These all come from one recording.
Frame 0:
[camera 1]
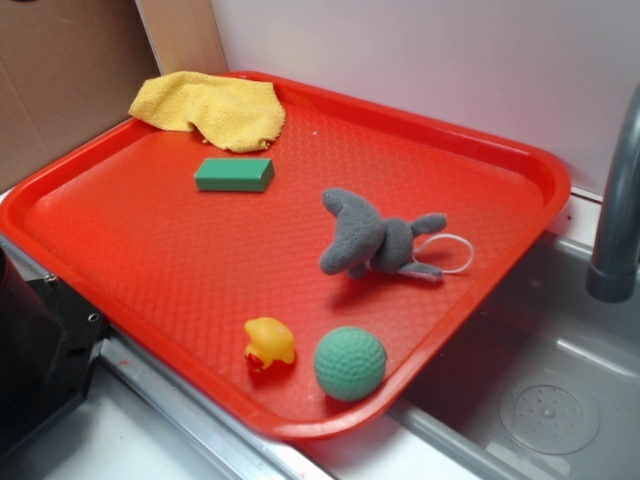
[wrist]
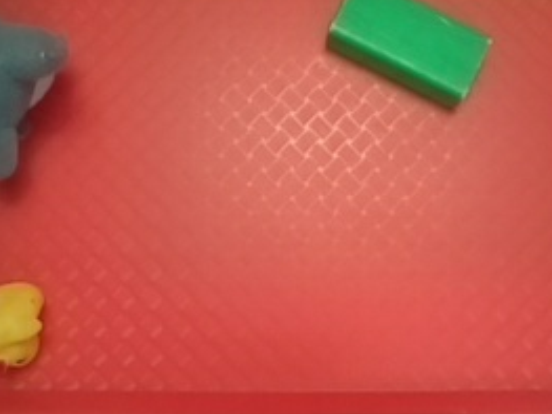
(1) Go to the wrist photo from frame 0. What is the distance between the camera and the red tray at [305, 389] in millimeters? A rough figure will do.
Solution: 278 mm.
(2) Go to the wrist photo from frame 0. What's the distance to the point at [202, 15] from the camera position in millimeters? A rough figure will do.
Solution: 304 mm.
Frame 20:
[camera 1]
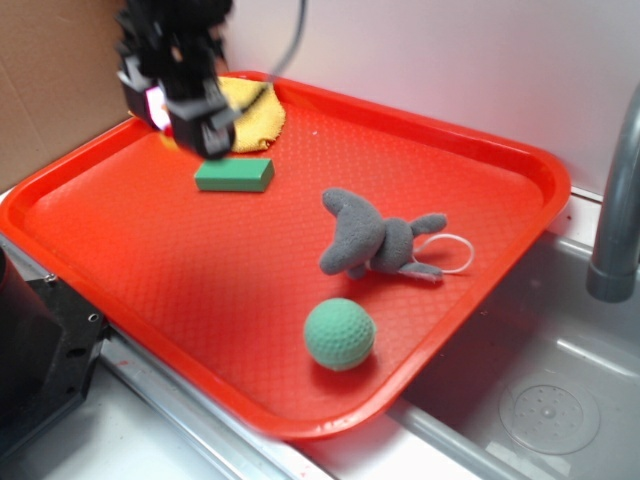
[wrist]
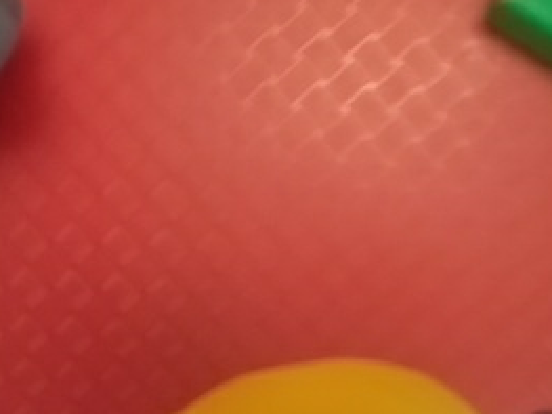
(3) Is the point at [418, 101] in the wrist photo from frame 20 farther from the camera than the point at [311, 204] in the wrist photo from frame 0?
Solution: No.
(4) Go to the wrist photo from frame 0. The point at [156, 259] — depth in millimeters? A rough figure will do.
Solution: 288 mm.
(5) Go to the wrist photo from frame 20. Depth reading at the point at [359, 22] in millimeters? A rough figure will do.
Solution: 170 mm.
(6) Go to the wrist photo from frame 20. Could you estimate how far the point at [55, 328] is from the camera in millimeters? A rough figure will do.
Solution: 172 mm.
